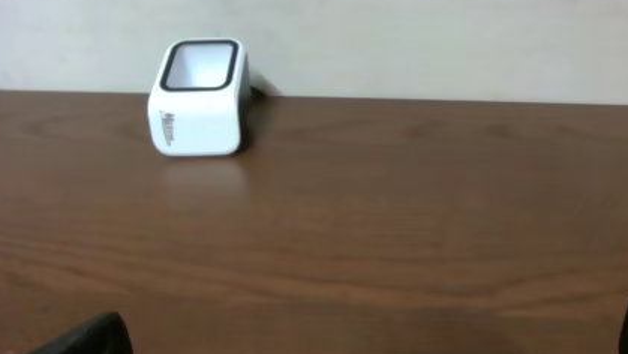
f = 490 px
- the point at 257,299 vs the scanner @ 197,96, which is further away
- the scanner @ 197,96
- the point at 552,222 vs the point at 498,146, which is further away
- the point at 498,146
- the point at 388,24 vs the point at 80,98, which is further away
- the point at 80,98
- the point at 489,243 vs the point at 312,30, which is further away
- the point at 312,30
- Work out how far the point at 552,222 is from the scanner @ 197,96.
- 0.337 meters
